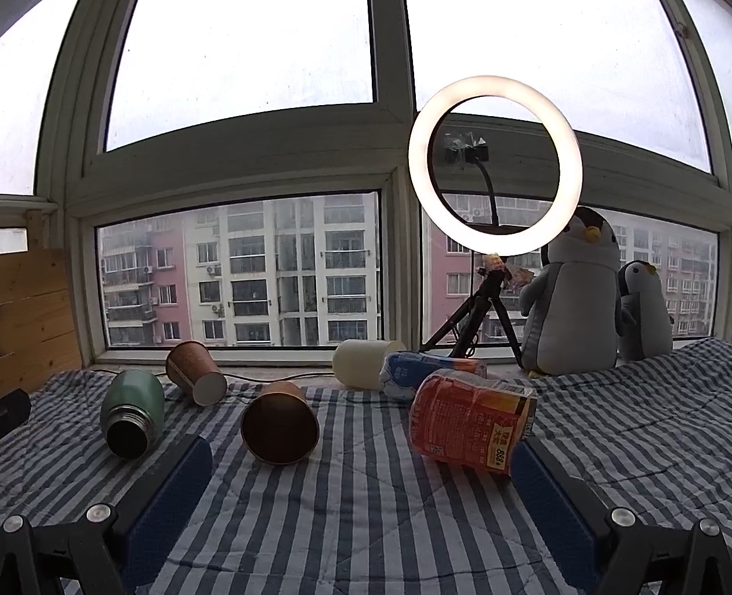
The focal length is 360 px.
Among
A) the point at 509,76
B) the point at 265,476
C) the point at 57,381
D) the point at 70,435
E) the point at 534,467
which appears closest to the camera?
the point at 534,467

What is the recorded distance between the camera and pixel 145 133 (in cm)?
58.8

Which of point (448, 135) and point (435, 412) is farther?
point (448, 135)

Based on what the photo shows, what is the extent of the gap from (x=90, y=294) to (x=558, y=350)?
0.949 metres

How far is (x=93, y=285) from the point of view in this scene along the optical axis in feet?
2.113

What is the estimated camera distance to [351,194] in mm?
635

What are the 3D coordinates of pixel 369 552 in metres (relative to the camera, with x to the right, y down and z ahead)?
(0.003, 0.171, 0.196)

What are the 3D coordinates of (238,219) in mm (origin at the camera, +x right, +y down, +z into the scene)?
(-243, -154, 647)

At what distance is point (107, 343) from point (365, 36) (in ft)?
2.843

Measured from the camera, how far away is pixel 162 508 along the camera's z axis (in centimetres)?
6.6

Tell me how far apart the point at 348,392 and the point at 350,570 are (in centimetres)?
30.4

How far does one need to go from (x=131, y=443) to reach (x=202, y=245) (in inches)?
18.03

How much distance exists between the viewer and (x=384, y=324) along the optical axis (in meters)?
0.644

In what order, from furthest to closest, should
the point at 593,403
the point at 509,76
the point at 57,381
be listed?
the point at 509,76 → the point at 57,381 → the point at 593,403

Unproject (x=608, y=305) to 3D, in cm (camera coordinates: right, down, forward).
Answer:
(40.9, 0.3, 50.5)

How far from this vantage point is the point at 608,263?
50.5cm

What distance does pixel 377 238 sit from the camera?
2.105 ft

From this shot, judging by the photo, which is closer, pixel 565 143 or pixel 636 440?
pixel 636 440

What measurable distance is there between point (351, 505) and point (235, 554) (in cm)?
10.0

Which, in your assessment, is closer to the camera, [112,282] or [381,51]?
[381,51]

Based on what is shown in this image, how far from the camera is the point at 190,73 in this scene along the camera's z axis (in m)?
0.570

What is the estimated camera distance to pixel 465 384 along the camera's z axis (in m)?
0.292

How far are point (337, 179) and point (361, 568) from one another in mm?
561
